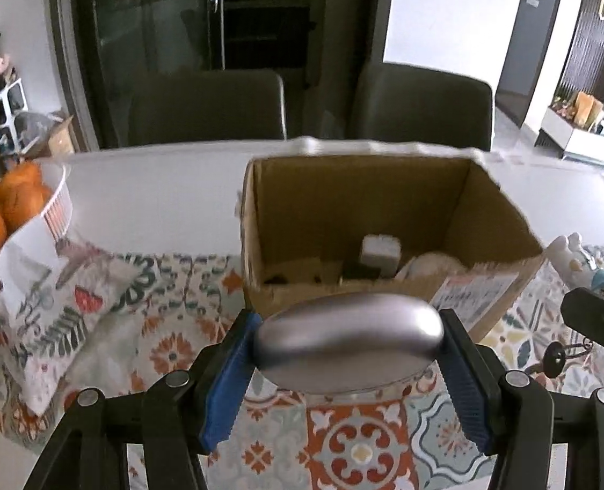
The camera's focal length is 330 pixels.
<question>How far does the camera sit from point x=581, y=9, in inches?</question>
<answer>52.2 in</answer>
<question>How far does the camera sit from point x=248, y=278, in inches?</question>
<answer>8.2 in</answer>
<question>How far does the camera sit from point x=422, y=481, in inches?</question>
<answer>9.1 in</answer>
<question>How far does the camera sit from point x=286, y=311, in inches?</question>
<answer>4.0 in</answer>
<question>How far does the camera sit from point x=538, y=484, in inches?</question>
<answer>1.5 in</answer>
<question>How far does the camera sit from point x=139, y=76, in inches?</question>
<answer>53.7 in</answer>
